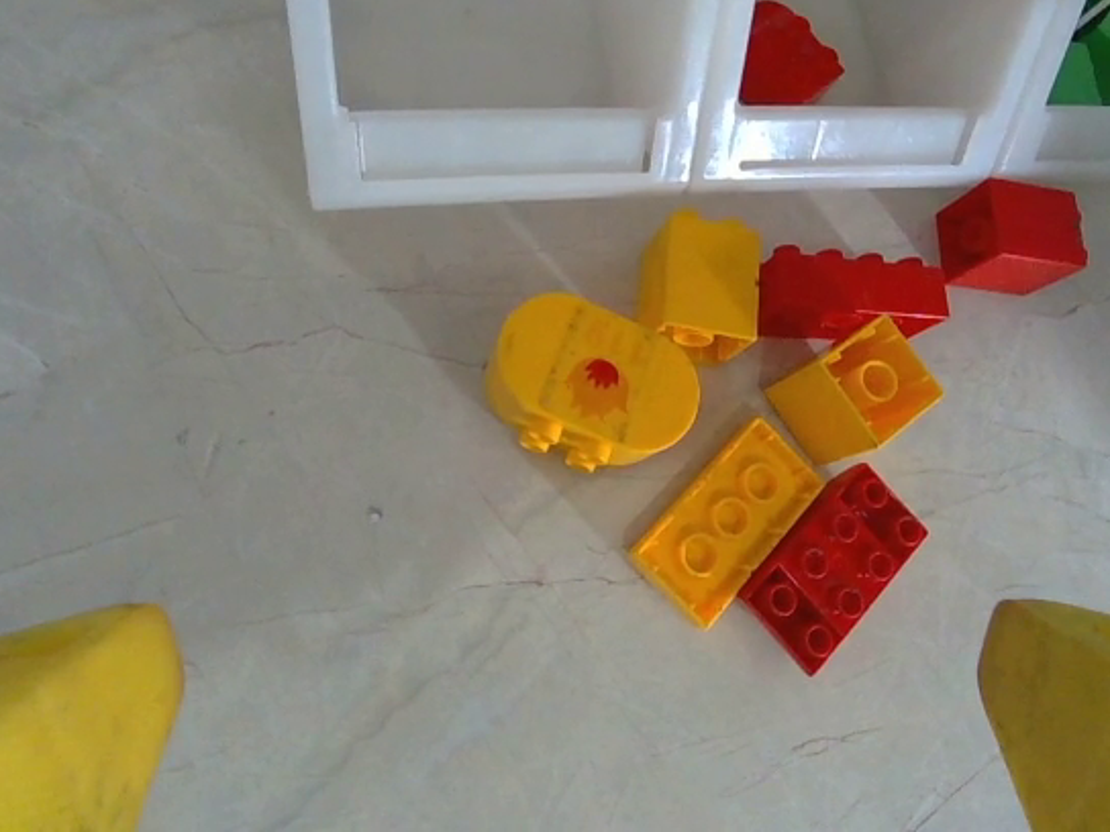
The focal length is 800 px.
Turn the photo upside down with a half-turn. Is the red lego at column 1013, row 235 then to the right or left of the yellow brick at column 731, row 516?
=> left
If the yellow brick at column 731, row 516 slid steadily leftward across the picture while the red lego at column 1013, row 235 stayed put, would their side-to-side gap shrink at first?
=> no
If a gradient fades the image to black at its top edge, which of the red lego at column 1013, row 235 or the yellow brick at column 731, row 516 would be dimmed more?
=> the red lego
